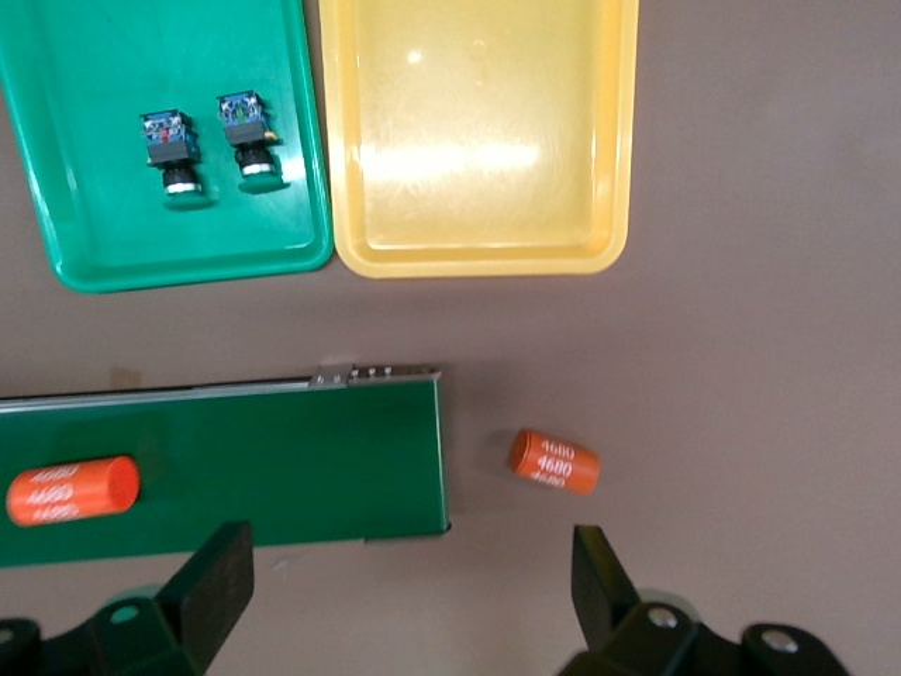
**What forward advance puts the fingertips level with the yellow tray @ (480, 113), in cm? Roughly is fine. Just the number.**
36

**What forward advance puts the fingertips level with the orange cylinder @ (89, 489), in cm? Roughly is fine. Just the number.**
28

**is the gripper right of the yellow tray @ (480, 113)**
No

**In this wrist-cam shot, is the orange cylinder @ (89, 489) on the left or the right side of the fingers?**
left

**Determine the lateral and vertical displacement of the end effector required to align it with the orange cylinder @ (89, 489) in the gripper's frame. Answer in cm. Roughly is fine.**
29 to the left, 10 down

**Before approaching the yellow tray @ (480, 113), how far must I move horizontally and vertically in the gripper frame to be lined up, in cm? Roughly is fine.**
4 to the right, 23 up

